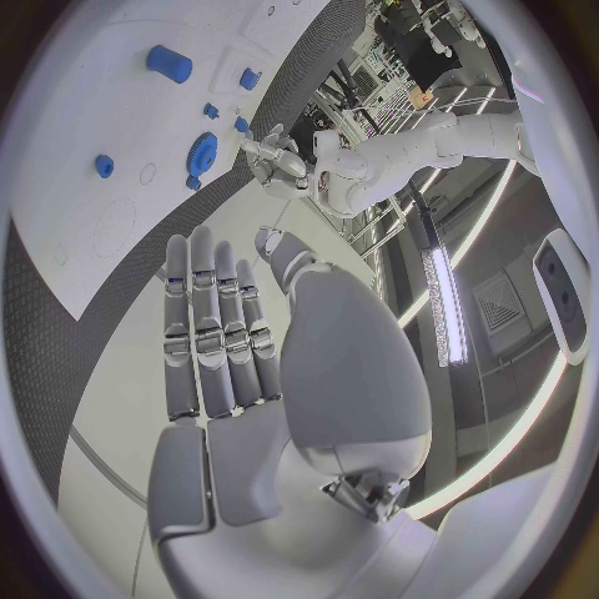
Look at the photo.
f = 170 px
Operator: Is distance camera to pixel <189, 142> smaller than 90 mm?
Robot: no
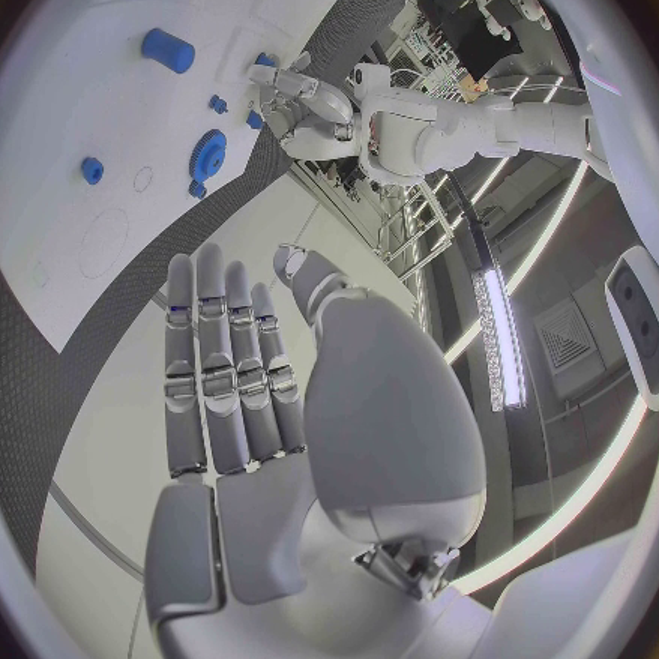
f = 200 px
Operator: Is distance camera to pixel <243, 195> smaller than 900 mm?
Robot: yes
